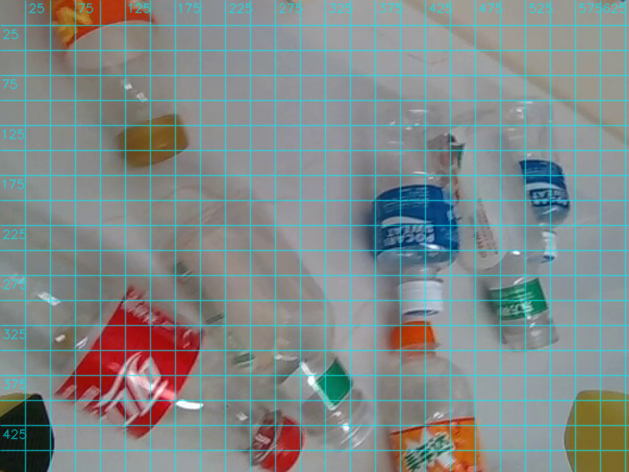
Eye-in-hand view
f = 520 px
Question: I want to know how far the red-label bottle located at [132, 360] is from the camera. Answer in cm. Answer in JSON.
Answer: {"estimate_cm": 23.2}

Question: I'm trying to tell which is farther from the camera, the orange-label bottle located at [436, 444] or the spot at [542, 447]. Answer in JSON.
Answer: {"estimate": "spot at [542, 447]"}

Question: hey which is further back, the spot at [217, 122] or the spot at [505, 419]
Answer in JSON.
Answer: {"estimate": "spot at [505, 419]"}

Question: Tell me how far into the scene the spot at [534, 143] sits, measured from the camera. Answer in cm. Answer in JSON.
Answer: {"estimate_cm": 49.2}

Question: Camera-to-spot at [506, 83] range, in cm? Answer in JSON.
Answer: {"estimate_cm": 60.3}

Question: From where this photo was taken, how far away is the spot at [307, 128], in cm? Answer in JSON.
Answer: {"estimate_cm": 41.4}

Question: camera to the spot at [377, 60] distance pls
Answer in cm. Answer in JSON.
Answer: {"estimate_cm": 48.7}

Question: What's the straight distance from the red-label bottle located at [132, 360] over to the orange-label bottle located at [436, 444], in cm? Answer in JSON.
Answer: {"estimate_cm": 20.1}

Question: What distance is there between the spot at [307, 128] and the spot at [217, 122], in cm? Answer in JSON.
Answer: {"estimate_cm": 7.8}

